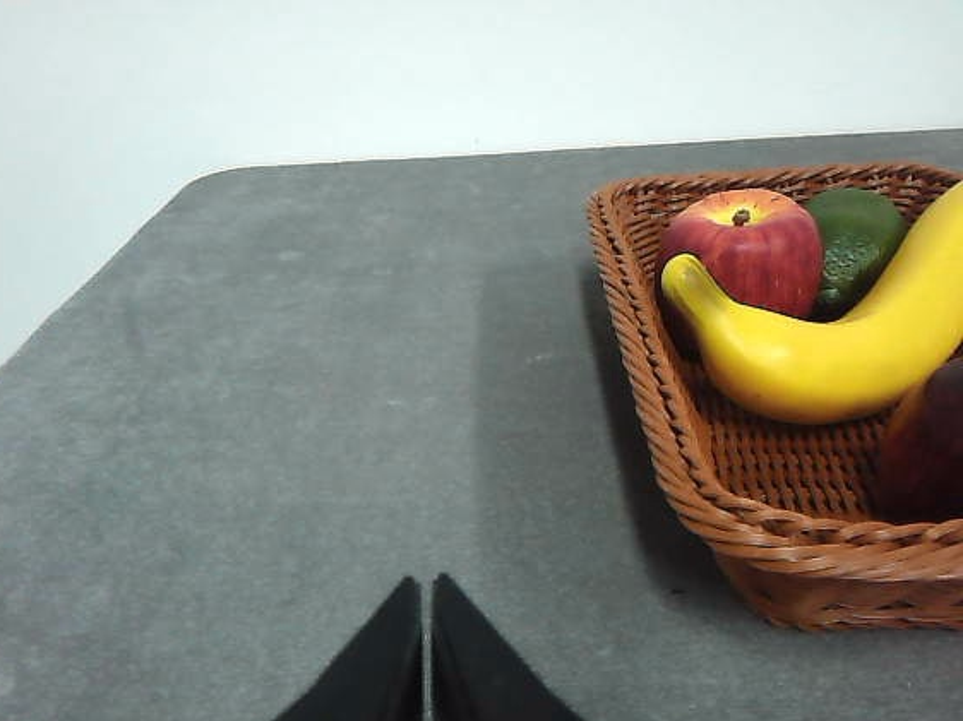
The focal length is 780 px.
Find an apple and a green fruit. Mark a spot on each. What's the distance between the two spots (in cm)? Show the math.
Apple: pixel (754, 238), depth ≈ 32.1 cm
Green fruit: pixel (862, 226), depth ≈ 35.7 cm
Difference across the image ≈ 6.6 cm
Depth difference = 35.7 - 32.1 = 3.6 cm
Total distance = √(difference across the image² + depth difference²) = √(6.6² + 3.6²) = 7.5 cm
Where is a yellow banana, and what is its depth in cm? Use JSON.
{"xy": [789, 369], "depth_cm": 28.4}
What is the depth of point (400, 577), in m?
0.281
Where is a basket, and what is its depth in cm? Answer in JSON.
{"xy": [801, 564], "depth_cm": 20.0}
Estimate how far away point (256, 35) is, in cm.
65.8
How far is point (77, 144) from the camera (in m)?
0.716
